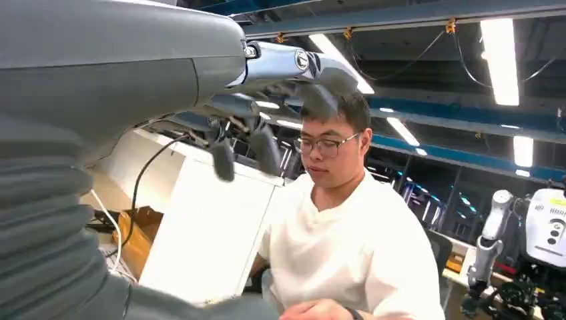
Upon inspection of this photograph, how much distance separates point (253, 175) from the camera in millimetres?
500

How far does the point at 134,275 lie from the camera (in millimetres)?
479
